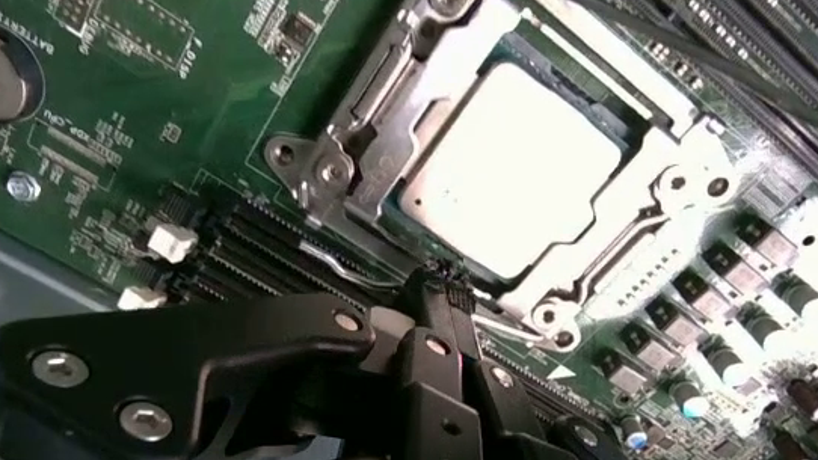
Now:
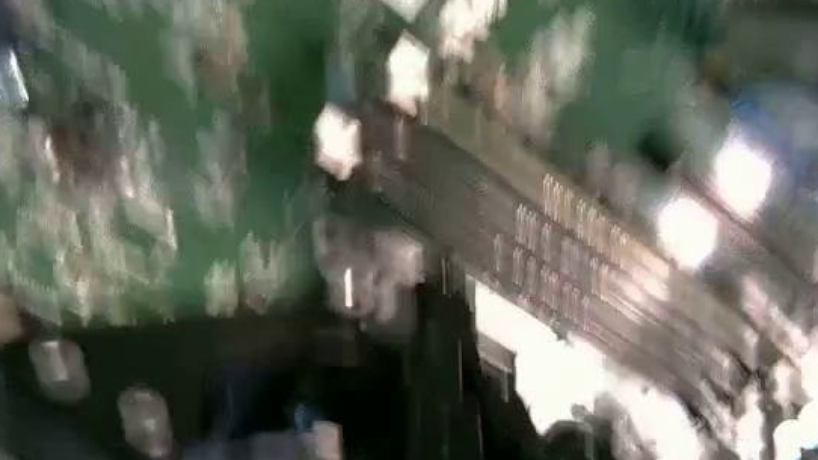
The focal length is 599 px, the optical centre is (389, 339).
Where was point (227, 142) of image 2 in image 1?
out of view
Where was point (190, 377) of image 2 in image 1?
on the gripper
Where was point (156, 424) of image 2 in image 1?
on the gripper
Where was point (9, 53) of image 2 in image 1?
out of view
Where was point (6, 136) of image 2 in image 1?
out of view
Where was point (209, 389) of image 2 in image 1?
on the gripper
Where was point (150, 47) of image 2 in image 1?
out of view
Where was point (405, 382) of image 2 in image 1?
on the gripper
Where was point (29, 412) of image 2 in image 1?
on the gripper
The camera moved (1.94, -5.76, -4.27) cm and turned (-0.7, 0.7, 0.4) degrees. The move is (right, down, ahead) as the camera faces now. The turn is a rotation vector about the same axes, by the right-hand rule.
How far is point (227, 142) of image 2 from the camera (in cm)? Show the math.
Match in image 1: out of view, so can't triangulate
Depth by eye ≈ 15.1 cm
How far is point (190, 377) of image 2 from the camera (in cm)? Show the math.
Match in image 1: it moves with the camera, so can't triangulate
Depth by eye ≈ 8.3 cm
